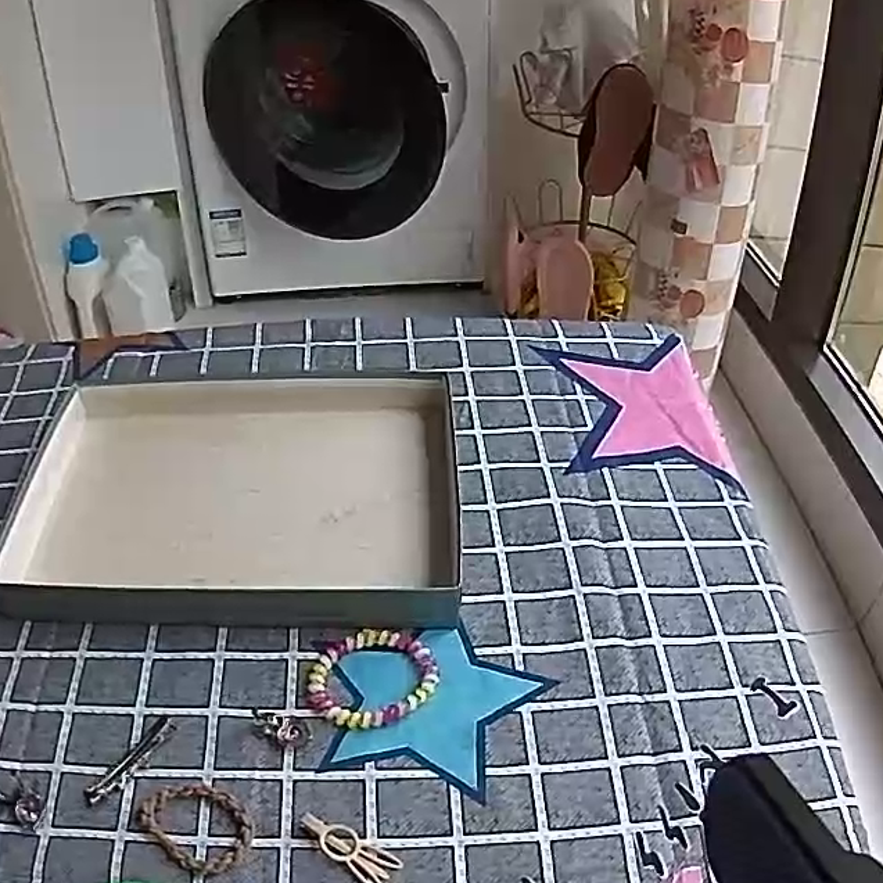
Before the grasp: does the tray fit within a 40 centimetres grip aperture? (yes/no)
Yes

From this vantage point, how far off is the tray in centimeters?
59 centimetres

